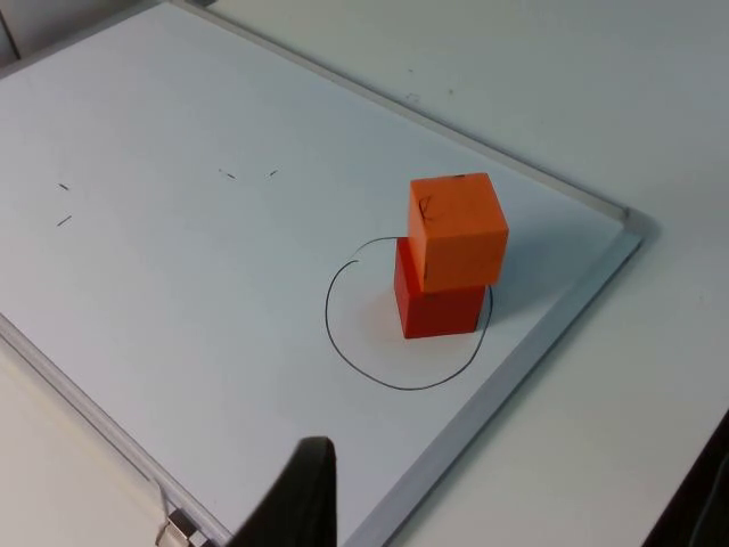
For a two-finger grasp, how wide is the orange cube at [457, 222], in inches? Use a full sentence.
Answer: The estimated width of the orange cube at [457, 222] is 2.4 inches.
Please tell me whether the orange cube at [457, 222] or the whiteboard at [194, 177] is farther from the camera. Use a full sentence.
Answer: Looking at the orange cube at [457, 222] and the whiteboard at [194, 177], the one further back is the whiteboard.
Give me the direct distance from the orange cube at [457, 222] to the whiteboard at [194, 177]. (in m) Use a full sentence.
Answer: The straight-line distance between the orange cube at [457, 222] and the whiteboard at [194, 177] is 0.274 metres.
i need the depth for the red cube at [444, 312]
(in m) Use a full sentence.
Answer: The red cube at [444, 312] has a depth from the camera of 0.466 metres.
